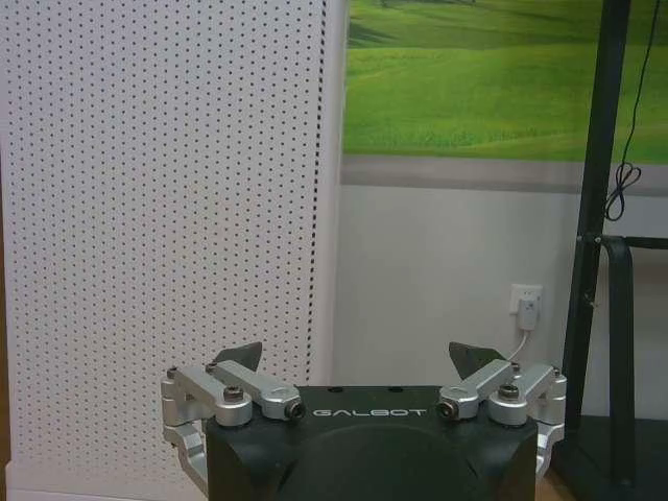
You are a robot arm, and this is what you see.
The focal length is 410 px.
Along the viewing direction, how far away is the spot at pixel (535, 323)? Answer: around 1132 millimeters
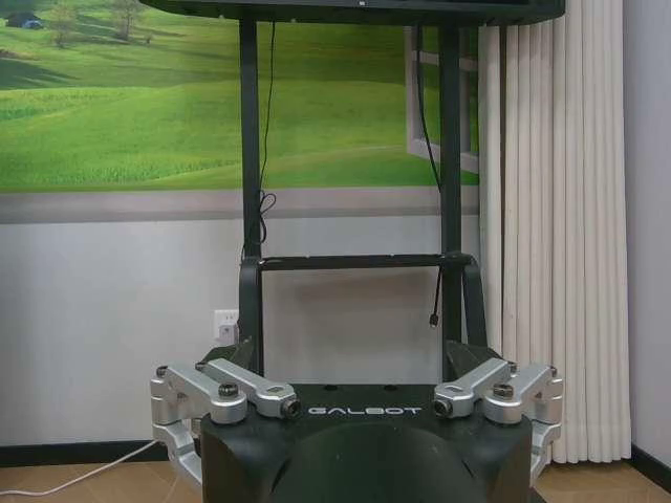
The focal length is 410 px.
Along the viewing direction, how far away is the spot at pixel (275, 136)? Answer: around 1160 millimeters
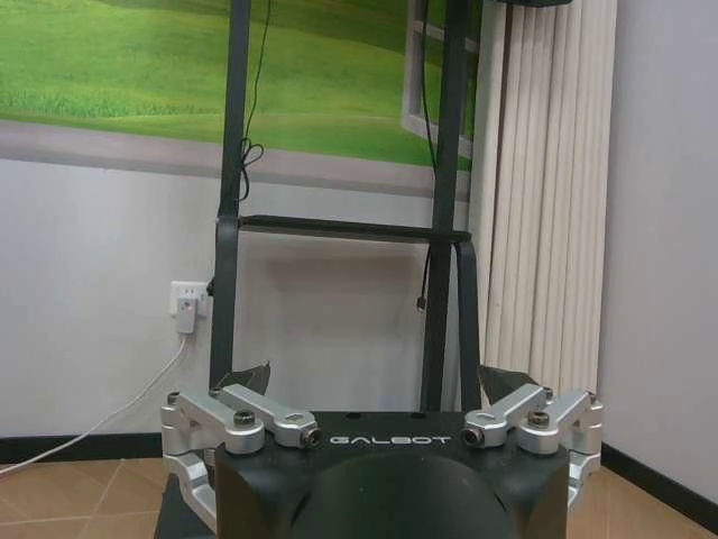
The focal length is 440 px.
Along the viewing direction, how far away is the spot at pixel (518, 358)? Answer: around 1138 millimeters
